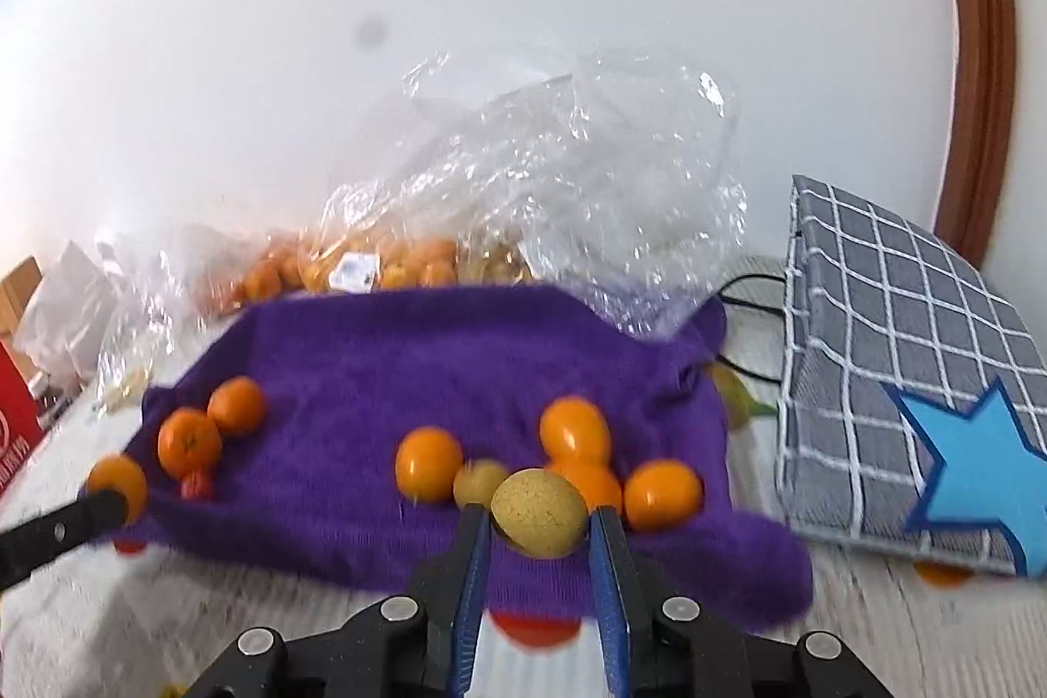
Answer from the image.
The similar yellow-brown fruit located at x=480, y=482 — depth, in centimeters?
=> Roughly 19.7 cm
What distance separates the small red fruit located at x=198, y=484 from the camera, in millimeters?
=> Roughly 206 mm
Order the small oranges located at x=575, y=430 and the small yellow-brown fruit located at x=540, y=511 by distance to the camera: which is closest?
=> The small yellow-brown fruit
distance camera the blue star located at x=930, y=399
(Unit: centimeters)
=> Roughly 21.8 cm
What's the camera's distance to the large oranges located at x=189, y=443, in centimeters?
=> Roughly 21.4 cm
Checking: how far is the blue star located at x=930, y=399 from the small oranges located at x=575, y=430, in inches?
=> Roughly 8.8 in
